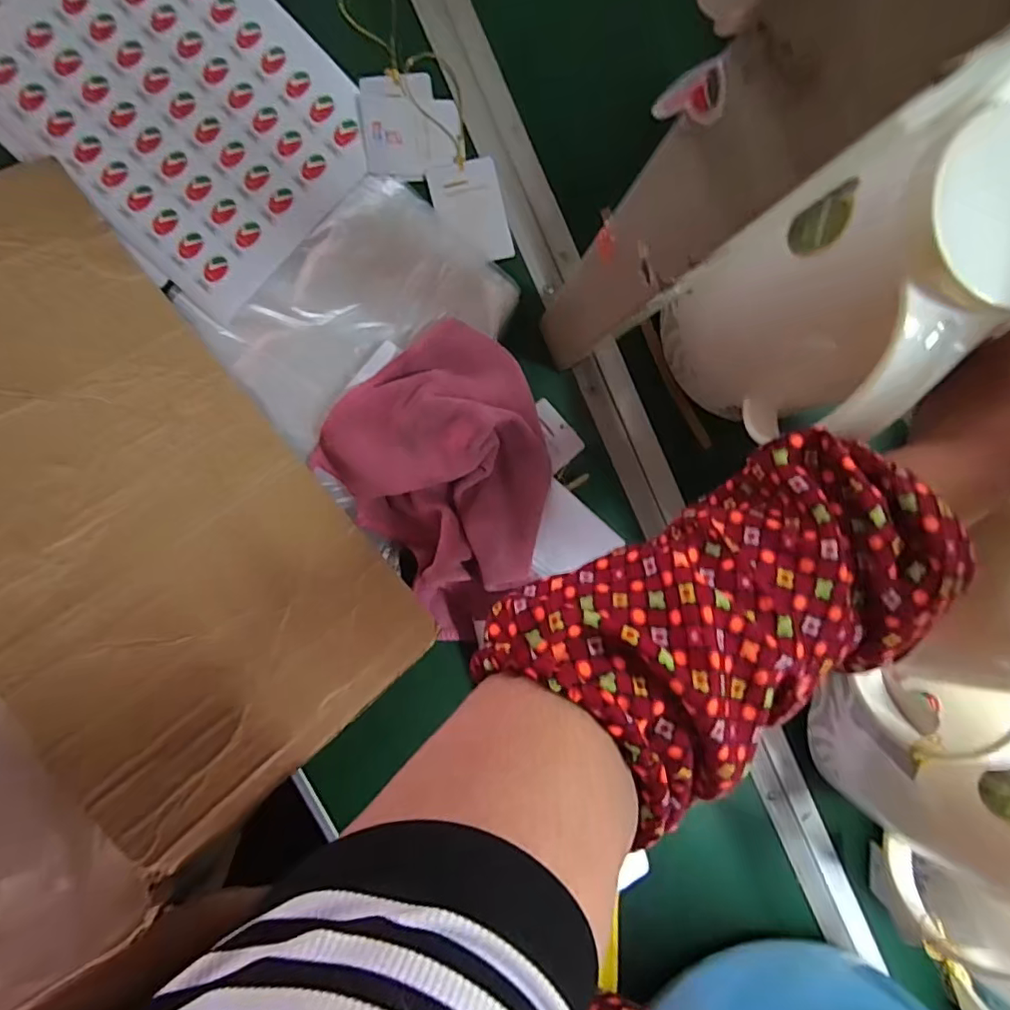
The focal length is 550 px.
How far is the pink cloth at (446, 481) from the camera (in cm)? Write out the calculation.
Edges: (378, 370), (529, 576)
Physical span ≈ 19.1 cm
Span in pixels = sqrt((529 - 378)^2 + (576 - 370)^2) = 255 px
Depth = focal length * physical span / span in pixels = 550 * 19.1 / 255 = 41.2 cm
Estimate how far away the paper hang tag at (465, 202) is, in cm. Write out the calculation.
Edges: (470, 159), (495, 261)
Physical span ≈ 7.9 cm
Span in pixels = sqrt((495 - 470)^2 + (261 - 159)^2) = 105 px
Depth = focal length * physical span / span in pixels = 550 * 7.9 / 105 = 41.4 cm
